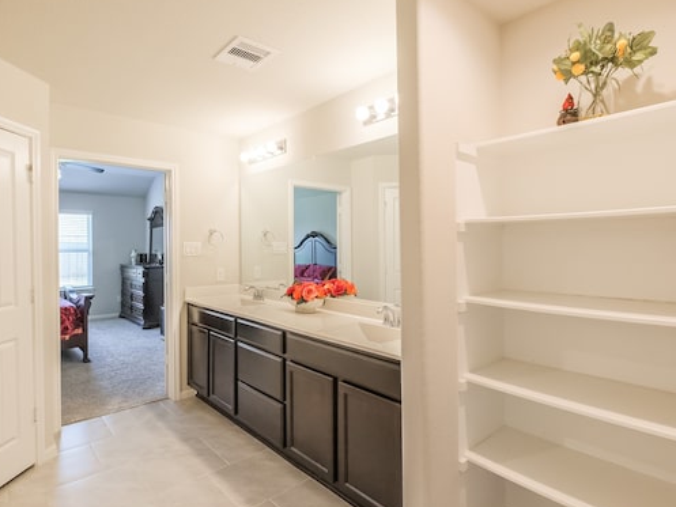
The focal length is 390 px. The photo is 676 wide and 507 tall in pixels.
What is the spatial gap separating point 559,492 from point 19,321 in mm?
2985

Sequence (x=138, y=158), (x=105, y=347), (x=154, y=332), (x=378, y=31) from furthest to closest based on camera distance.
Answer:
(x=154, y=332) → (x=105, y=347) → (x=138, y=158) → (x=378, y=31)

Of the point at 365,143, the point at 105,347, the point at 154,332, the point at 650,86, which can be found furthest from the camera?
the point at 154,332

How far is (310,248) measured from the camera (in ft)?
10.7

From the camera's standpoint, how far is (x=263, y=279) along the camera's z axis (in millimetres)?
3750

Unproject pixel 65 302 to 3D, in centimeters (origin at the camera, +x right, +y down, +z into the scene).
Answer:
(-351, 63, 497)

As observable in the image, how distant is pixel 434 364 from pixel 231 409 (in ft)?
6.55

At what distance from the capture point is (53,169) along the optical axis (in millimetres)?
2908

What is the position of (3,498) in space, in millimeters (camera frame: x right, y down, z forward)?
(-1882, 1375, 2172)

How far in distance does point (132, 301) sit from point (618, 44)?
24.3 ft

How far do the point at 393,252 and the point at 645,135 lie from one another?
1.41m

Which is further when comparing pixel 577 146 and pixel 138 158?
pixel 138 158

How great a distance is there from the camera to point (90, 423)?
308cm

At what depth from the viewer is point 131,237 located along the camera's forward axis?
25.4ft

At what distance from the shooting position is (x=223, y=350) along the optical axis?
3.11 meters

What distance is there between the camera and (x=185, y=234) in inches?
142

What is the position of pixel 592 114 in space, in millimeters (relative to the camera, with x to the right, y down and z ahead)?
(1025, -561, 1608)

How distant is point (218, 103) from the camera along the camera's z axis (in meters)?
2.99

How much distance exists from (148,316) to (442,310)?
6.02 metres

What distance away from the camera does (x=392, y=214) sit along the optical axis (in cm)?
257

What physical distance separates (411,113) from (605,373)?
4.41 feet

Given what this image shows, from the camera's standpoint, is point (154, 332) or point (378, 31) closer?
point (378, 31)
